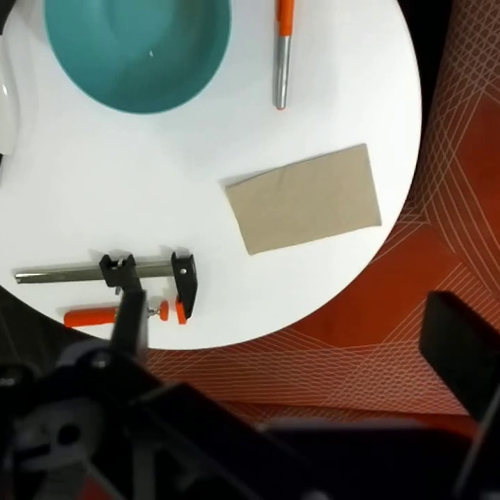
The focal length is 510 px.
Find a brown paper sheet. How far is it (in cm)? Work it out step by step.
Pixel: (305, 199)
Endpoints: (235, 216), (373, 184)
Size in pixels = sqrt((373 - 235)**2 + (216 - 184)**2) = 142 px
Physical size ~ 16.6 cm
Depth = focal length * physical size / size in pixels = 510 * 16.6 / 142 = 59.6 cm
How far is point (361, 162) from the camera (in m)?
0.582
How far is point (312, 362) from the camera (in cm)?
113.1
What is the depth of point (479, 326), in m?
0.131
